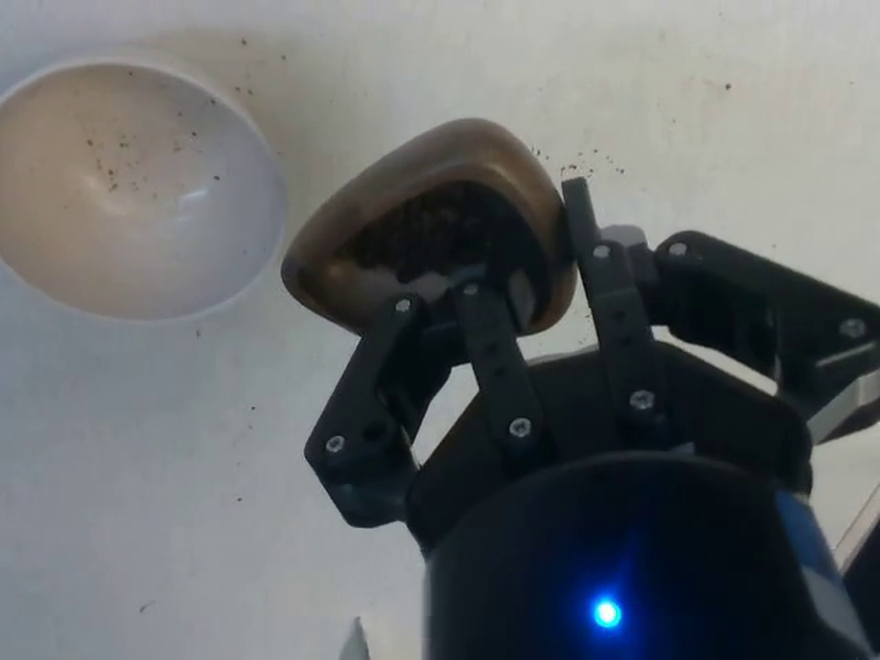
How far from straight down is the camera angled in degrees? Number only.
41
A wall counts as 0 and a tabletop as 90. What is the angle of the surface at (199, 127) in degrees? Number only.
86
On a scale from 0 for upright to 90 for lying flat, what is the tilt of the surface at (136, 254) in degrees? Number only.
26
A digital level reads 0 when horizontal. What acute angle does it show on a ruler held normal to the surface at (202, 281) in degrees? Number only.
13
